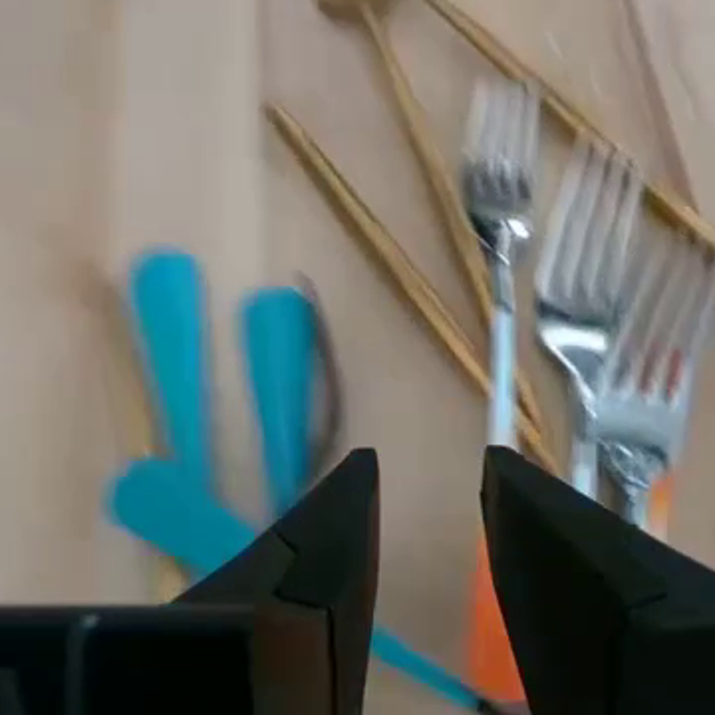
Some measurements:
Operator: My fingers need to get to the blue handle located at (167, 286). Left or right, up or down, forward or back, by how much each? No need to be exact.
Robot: Left 7 cm / up 1 cm / forward 8 cm
